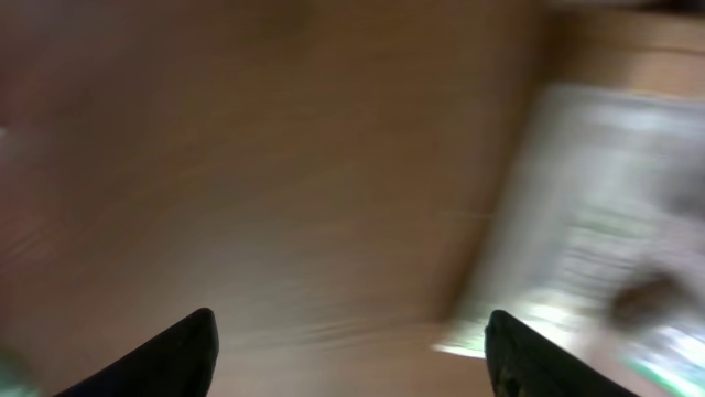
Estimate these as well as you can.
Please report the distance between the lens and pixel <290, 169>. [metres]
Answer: Pixel <290, 169> sits about 0.250 metres away.
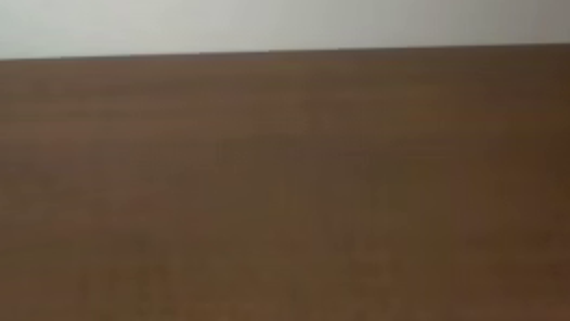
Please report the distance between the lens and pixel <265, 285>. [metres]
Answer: Pixel <265, 285> sits about 0.371 metres away.
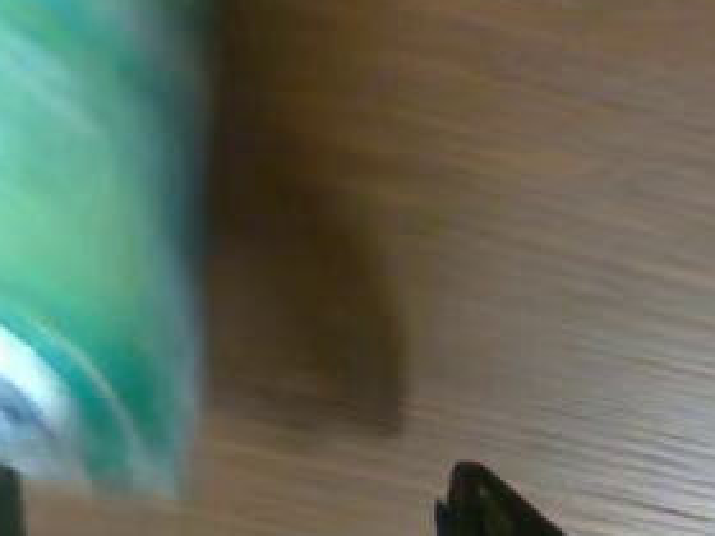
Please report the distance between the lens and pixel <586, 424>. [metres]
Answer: Pixel <586, 424> sits about 0.115 metres away.
